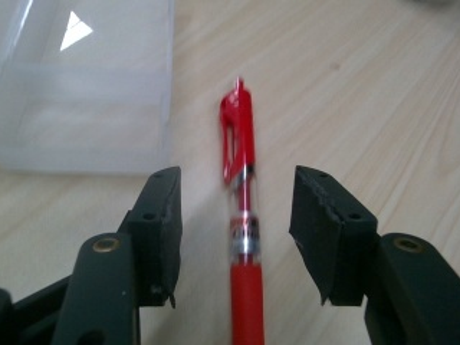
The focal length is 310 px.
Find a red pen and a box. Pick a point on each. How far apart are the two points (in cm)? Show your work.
Red pen: pixel (235, 115), depth ~ 15.0 cm
Box: pixel (36, 75), depth ~ 15.9 cm
Difference across the image ~ 10.3 cm
Depth difference = 15.9 - 15.0 = 0.9 cm
Distance = sqrt(difference across the image**2 + depth difference**2) = sqrt(10.3**2 + 0.9**2) = 10.3 cm
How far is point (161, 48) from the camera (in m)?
0.180
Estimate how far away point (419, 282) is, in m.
0.057
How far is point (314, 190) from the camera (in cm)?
8.5
